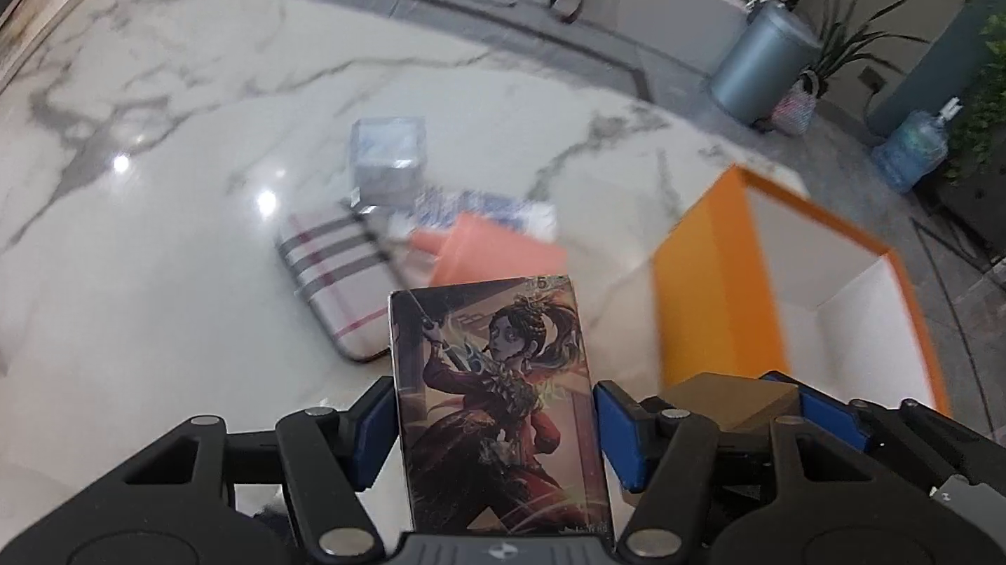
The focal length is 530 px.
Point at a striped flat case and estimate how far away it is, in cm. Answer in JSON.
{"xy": [338, 282], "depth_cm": 29.4}
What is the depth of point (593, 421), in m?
0.139
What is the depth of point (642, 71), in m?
1.589
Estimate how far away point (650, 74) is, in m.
1.588
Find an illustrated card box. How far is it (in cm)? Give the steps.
Position in the image: (495, 408)
Edge pixels: (399, 422), (593, 403)
Apparent size = sqrt((593 - 399)**2 + (422 - 403)**2) = 195 px
Actual size ~ 5.3 cm
Depth = focal length * actual size / apparent size = 530 * 5.3 / 195 = 14.4 cm
